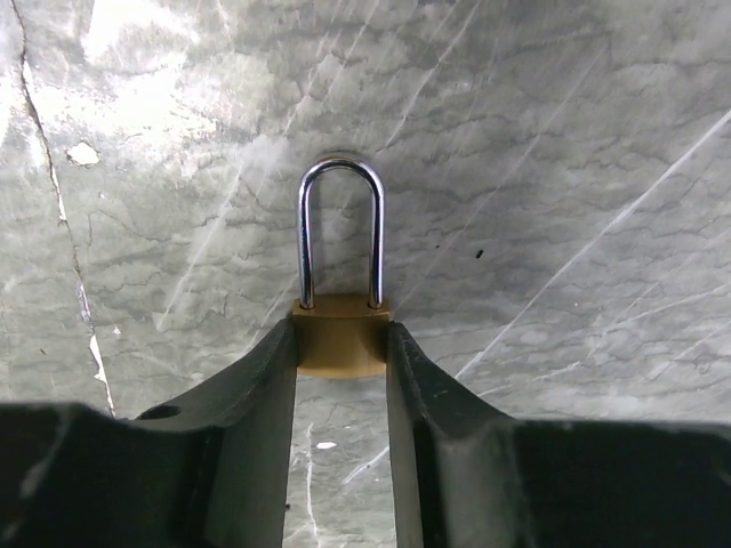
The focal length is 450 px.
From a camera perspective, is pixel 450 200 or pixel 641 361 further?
pixel 641 361

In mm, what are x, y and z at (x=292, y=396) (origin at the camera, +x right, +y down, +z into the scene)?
(-13, 23, 84)

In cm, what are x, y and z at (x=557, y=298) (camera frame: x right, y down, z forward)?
(6.6, 0.7, 15.3)

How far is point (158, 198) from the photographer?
0.397 ft

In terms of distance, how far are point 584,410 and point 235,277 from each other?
0.156 m

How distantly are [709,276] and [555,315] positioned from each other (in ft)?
0.174

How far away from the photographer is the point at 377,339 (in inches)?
5.50

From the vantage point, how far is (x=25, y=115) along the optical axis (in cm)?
10.6

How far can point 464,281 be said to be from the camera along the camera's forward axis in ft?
0.477

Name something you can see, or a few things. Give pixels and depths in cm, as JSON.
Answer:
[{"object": "small brass-bodied padlock", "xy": [340, 356], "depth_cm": 10.8}]

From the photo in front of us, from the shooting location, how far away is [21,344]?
148 millimetres

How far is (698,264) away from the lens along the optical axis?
148 mm

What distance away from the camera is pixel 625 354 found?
172mm

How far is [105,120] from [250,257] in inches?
2.00

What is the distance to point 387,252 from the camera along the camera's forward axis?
13.7cm

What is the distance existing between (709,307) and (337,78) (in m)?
0.154

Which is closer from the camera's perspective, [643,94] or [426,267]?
[643,94]

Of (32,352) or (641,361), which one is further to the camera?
(641,361)
